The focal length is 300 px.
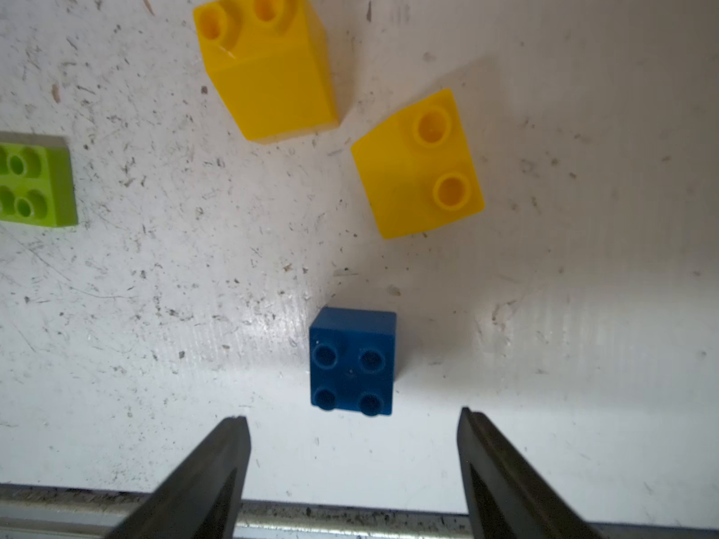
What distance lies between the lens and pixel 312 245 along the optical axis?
0.124m

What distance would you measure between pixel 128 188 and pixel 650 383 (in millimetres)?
228

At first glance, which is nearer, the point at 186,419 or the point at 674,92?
the point at 674,92

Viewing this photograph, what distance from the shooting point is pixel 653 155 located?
4.13 inches

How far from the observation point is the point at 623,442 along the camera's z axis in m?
0.129

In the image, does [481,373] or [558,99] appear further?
[481,373]

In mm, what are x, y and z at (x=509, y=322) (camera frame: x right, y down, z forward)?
(59, 20, 123)

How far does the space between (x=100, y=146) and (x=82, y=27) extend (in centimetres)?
4.3

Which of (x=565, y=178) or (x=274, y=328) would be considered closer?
(x=565, y=178)

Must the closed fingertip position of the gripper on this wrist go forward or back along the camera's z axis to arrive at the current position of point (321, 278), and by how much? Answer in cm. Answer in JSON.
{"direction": "forward", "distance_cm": 3.1}

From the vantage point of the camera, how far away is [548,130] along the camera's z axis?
0.348 feet

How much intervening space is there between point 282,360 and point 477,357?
8.5 centimetres

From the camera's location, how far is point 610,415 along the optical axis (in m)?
0.127

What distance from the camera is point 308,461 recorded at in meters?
0.150

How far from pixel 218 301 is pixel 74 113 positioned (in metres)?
0.097

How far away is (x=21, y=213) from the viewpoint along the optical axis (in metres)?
0.121

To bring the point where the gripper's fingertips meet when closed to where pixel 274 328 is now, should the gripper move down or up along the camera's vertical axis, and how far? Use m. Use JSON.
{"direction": "up", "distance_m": 0.024}

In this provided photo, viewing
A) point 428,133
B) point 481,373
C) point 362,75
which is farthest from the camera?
point 481,373

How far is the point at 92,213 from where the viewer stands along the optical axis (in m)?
0.134

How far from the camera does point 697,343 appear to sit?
0.384ft

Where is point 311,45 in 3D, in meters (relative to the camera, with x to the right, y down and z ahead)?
(-0.014, -0.060, 0.085)

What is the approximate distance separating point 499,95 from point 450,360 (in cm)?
9.5

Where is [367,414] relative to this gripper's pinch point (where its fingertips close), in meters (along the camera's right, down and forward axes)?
(0.006, 0.002, 0.019)

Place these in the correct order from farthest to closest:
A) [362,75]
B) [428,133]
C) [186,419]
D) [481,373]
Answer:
[186,419] > [481,373] > [362,75] > [428,133]

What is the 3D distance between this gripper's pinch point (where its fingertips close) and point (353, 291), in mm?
51

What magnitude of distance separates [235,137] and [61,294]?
0.120m

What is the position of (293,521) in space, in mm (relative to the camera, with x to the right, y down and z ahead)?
(-35, 123, 160)
